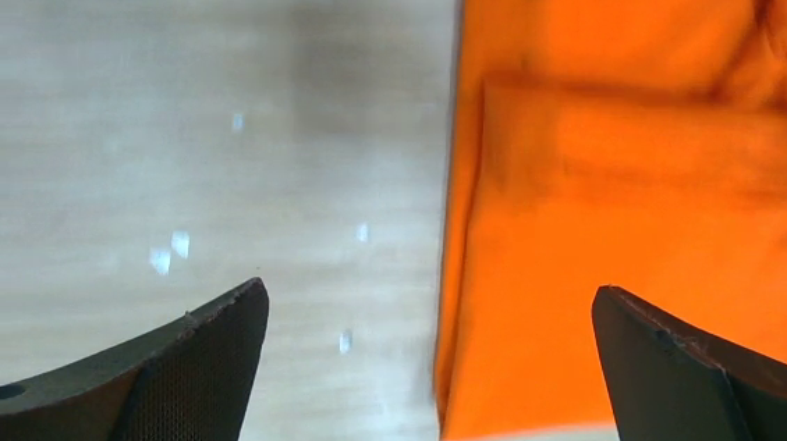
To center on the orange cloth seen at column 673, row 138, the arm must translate right.
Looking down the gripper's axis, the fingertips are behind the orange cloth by 7.2 cm.
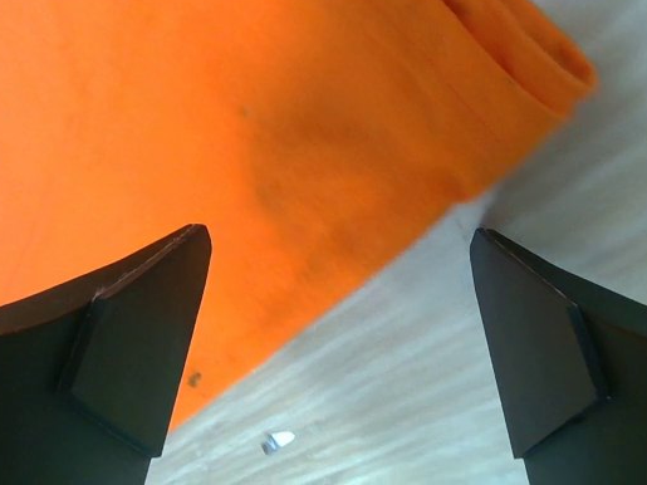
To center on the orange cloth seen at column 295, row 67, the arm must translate left.
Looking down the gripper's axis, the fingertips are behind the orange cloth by 4.2 cm.
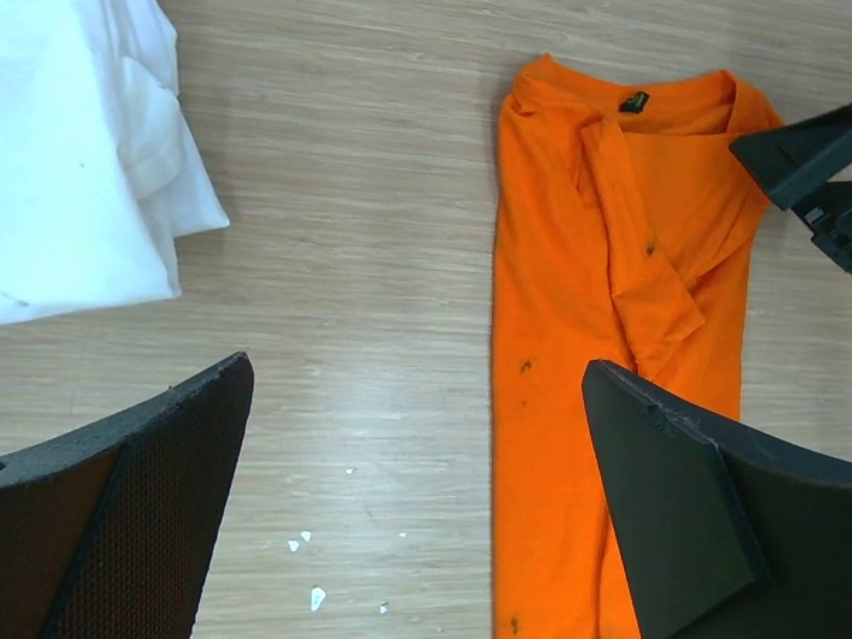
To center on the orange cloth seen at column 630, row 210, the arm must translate right.
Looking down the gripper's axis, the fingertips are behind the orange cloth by 21.4 cm.
